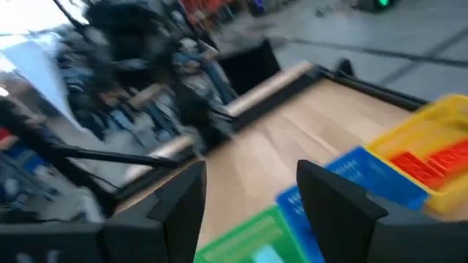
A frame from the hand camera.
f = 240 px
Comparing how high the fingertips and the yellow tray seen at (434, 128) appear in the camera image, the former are lower.
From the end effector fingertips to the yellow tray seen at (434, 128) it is 37.9 centimetres.
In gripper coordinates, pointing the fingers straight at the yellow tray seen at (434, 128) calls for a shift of 29.1 centimetres right and 6.6 centimetres down.
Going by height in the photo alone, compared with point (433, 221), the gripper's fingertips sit higher.
